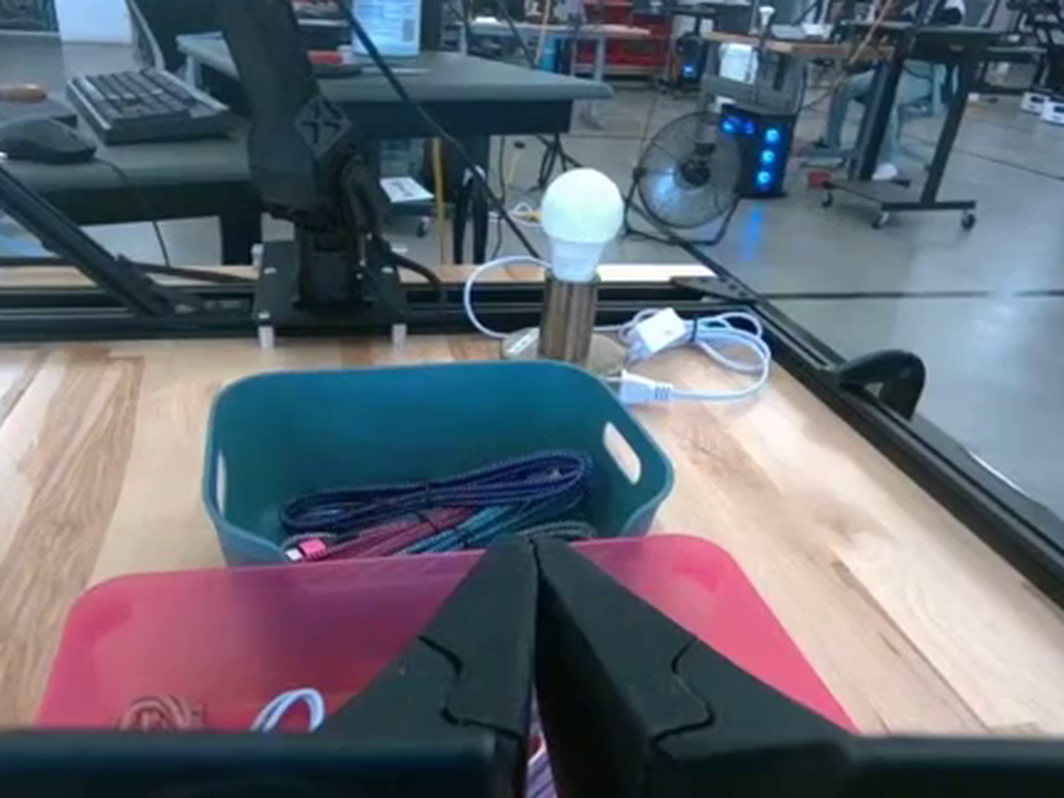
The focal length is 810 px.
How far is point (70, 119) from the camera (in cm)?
96.0
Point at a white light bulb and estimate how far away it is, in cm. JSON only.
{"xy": [584, 205], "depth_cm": 53.8}
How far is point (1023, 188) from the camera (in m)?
4.848
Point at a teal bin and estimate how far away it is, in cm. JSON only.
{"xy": [321, 429], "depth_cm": 42.3}
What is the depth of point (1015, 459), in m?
2.139
